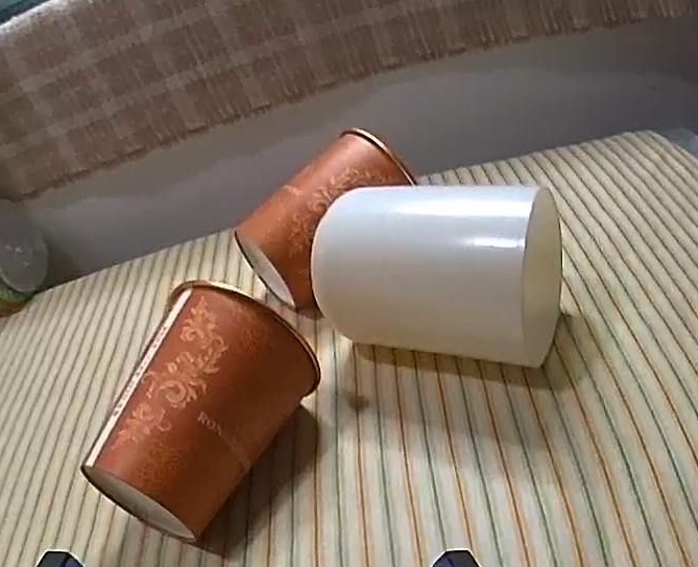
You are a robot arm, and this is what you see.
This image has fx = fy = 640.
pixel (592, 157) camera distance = 40.0 cm
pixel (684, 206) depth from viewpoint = 33.3 cm
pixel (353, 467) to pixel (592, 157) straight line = 27.4 cm
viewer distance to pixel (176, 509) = 20.4 cm
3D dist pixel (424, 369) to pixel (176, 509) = 12.5 cm
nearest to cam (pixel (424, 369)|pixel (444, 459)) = pixel (444, 459)
